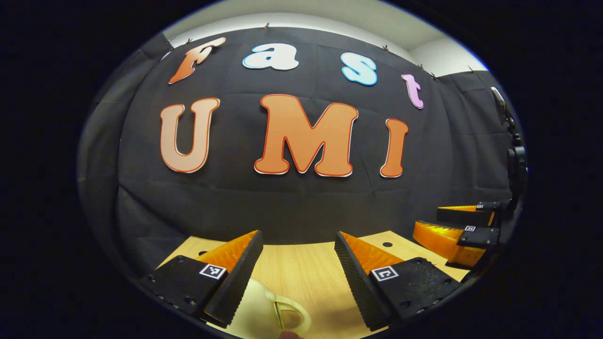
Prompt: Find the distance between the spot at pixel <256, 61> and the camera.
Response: 16.5 in

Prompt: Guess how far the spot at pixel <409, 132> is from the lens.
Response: 21.8 in

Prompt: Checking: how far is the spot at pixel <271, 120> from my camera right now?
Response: 19.0 in

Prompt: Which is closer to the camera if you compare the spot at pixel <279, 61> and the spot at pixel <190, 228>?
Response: the spot at pixel <279, 61>

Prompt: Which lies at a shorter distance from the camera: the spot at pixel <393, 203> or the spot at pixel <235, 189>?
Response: the spot at pixel <235, 189>

